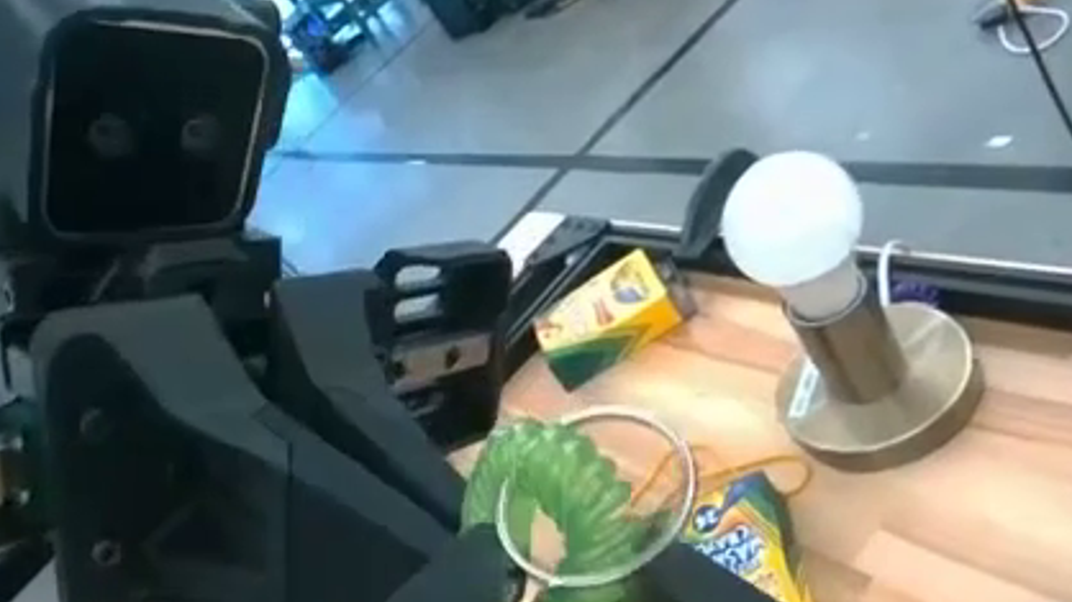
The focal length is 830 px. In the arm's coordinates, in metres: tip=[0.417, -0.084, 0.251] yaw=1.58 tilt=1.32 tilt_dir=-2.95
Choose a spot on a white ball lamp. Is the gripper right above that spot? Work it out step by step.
White ball lamp: at (793, 213)
Going straight down, the gripper lands at: (579, 557)
Gap right in the image: about 0.053 m
Gap up in the image: about 0.254 m
Image right, in the arm's axes = (cos(yaw), sin(yaw)) = (cos(1.58), sin(1.58)) = (-0.009, 1.000)
Image up, in the arm's axes = (-sin(yaw), cos(yaw)) = (-1.000, -0.009)
Move = gap right * image right + gap up * image up = 0.053 * (-0.009, 1.000) + 0.254 * (-1.000, -0.009) = (-0.254, 0.051) m
Target = tip + move = (0.417, -0.084) + (-0.254, 0.051) = (0.163, -0.033) m
Distance to move = sqrt((-0.254)^2 + 0.051^2) = 0.259 m
Lined up (within 0.02 m)? 0.259 >= 0.02, so no
